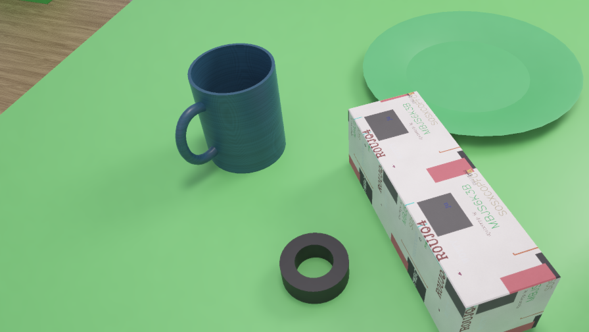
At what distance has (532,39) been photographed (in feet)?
2.04

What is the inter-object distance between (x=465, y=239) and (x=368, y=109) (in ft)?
0.52

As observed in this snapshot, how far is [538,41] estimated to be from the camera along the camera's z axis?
61.5 centimetres

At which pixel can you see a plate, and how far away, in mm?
[476, 71], 601 mm

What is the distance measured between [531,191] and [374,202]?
14.6cm

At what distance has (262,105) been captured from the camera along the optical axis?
476 millimetres

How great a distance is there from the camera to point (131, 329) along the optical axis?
0.41 m

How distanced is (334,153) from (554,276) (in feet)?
0.82

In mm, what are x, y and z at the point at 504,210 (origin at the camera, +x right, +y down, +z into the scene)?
(153, 32, 378)

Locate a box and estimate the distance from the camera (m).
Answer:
(447, 221), 0.376 m

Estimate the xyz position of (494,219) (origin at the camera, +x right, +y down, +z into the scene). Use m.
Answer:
(0.144, 0.039, 0.373)

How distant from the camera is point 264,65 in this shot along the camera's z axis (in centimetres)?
51.1

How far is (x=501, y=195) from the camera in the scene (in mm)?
476

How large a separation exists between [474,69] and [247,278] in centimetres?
36.4

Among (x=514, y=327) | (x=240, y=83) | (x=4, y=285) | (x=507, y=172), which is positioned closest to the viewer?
(x=514, y=327)

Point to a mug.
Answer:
[237, 116]

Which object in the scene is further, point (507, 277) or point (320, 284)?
point (320, 284)

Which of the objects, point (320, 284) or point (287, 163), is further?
point (287, 163)

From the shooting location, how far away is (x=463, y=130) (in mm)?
518

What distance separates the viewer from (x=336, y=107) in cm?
58.5
